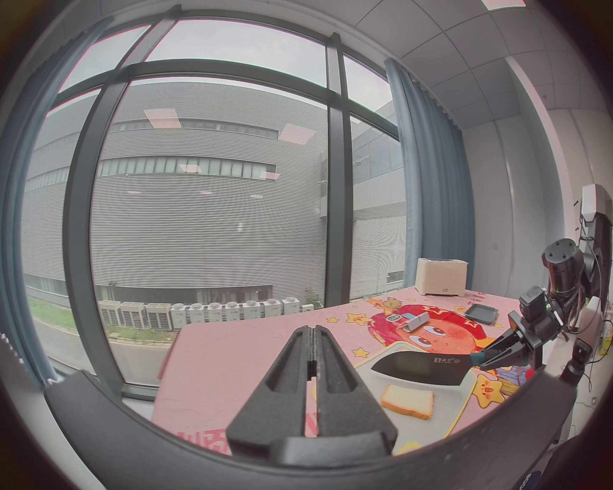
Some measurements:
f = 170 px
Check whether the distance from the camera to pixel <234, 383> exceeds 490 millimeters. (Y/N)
N
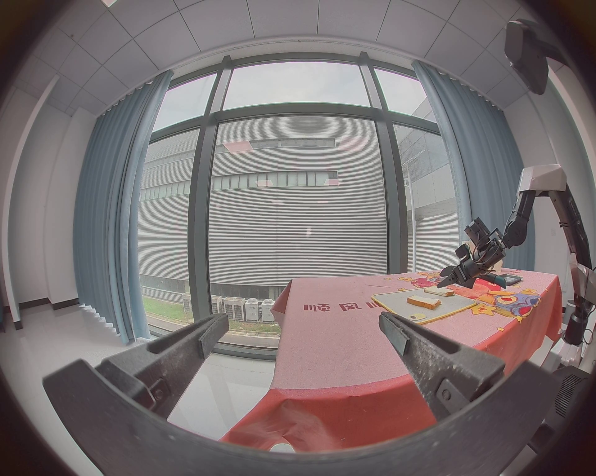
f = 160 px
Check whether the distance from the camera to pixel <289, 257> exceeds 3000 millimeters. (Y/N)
N
